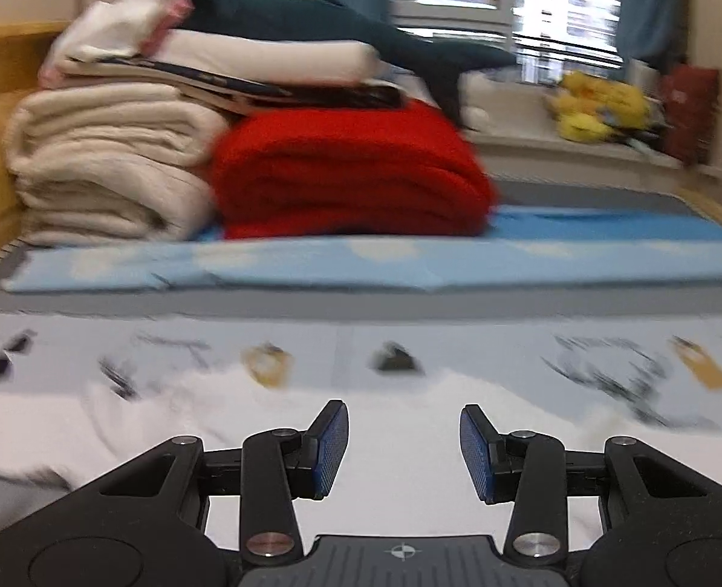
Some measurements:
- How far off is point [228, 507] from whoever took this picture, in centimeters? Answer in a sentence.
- The camera sees point [228, 507] at a depth of 36 cm.
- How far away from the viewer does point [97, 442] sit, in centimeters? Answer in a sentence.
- Along the camera's viewing axis, point [97, 442] is 42 cm out.
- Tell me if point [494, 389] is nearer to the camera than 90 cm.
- yes
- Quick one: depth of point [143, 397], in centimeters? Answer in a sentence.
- Looking through the camera, point [143, 397] is about 49 cm away.
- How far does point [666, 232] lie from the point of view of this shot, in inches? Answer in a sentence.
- The distance from the camera to point [666, 232] is 36 in.
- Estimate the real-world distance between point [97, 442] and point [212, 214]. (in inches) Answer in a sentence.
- In the real scene, point [97, 442] and point [212, 214] are separated by 23 in, point to point.
